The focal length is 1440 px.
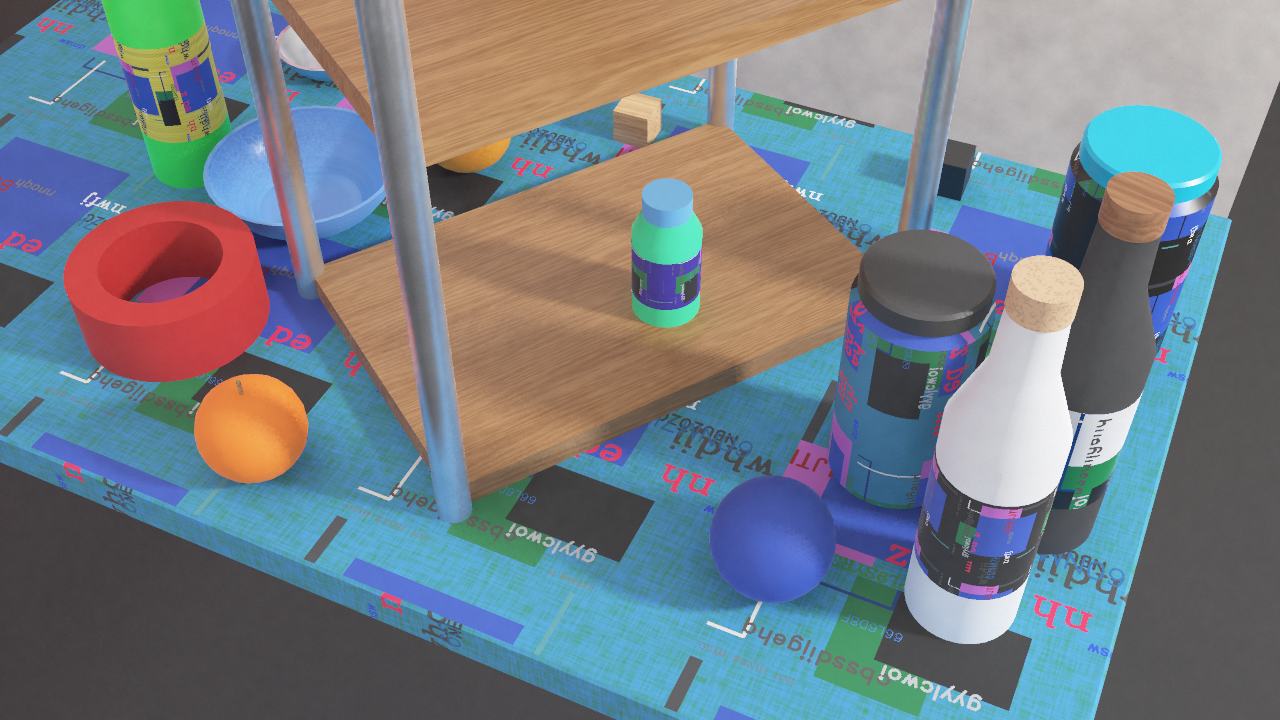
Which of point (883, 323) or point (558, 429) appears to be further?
point (558, 429)

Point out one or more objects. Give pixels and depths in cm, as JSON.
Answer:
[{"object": "bottle", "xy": [666, 255], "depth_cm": 84.8}, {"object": "block", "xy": [637, 120], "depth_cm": 102.9}]

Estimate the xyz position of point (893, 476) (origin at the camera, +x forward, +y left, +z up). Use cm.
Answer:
(78.6, -13.9, -6.4)

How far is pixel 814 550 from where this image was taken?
0.729 m

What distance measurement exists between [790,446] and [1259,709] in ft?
3.099

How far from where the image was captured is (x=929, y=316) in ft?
2.311

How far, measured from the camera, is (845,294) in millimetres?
911

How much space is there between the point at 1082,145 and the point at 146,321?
1.811ft

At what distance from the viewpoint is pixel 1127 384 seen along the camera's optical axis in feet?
2.281

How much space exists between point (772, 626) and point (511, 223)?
1.131ft

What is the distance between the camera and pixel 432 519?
80.8 cm

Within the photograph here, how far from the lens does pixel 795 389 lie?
877mm

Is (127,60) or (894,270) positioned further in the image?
(127,60)

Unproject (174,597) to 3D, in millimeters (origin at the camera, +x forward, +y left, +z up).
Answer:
(1628, 528, -269)

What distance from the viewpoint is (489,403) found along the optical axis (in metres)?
0.846

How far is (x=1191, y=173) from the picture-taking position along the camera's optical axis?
783mm

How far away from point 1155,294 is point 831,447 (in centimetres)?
20.9
